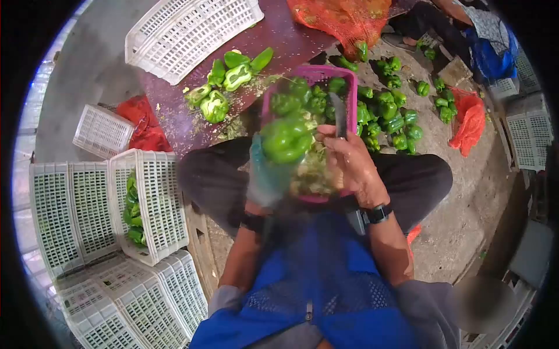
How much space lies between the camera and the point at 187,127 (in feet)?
1.904

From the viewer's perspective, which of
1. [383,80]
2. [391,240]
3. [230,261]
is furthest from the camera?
[383,80]

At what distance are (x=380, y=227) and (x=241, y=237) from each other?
0.999 ft

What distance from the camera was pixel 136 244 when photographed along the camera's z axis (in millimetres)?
672

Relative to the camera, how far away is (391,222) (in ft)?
1.061

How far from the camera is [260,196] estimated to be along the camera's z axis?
15.23 inches

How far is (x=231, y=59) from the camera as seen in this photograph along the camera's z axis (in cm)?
48.3

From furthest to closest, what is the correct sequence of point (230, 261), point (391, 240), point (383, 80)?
point (383, 80), point (230, 261), point (391, 240)

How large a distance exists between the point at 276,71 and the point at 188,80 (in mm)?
375

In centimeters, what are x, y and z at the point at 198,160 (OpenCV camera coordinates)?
(-24.1, -7.3, 45.6)

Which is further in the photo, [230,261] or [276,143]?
[230,261]

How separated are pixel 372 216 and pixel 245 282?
12.32 inches

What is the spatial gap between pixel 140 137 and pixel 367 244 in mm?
1341

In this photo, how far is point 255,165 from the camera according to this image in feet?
1.203

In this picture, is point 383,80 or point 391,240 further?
point 383,80

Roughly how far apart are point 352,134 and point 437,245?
1.096 meters

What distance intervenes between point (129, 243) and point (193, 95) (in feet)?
2.729

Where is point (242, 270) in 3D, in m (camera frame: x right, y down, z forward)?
(-0.094, 0.187, 0.361)

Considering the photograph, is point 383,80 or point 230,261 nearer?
point 230,261

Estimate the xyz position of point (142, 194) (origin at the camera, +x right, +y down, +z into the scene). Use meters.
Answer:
(-0.577, 0.034, 0.552)

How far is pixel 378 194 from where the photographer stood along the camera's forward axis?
1.043 feet

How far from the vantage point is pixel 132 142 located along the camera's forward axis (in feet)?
2.775

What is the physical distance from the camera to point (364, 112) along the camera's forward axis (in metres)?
0.695
